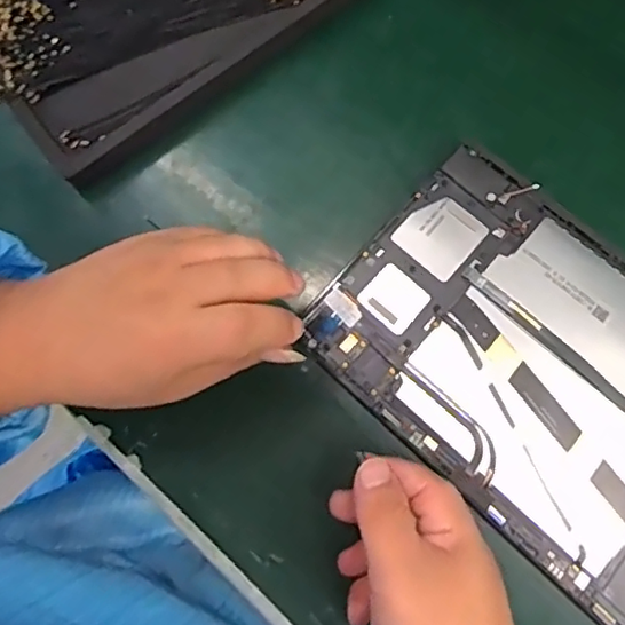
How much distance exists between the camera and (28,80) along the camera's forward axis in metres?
0.436

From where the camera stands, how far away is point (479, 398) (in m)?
0.345

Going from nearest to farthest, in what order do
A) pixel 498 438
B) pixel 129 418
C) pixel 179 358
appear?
pixel 179 358 → pixel 498 438 → pixel 129 418

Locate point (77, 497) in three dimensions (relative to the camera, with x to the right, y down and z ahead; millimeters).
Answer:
(-137, 107, 438)

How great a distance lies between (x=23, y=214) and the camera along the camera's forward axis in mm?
434

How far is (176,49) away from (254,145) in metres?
0.087

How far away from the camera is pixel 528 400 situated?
1.116ft

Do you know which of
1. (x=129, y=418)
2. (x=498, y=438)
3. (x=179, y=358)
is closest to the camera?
(x=179, y=358)

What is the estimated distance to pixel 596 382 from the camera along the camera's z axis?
13.17 inches

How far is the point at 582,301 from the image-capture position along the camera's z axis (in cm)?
34.5

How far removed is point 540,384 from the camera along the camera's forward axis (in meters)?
0.341

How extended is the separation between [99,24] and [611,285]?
0.375 m

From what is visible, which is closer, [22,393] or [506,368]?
[22,393]

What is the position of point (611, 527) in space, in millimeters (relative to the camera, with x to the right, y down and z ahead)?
(150, 106, 324)

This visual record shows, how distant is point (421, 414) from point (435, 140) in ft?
0.592

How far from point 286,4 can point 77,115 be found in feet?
0.513

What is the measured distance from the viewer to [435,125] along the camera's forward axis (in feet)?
1.352

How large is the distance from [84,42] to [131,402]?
0.267m

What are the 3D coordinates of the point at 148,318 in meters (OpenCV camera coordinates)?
(-0.066, 0.001, 0.284)

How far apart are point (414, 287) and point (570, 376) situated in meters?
0.097

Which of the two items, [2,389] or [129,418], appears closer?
[2,389]

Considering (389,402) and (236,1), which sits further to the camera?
(236,1)

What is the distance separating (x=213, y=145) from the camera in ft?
1.388
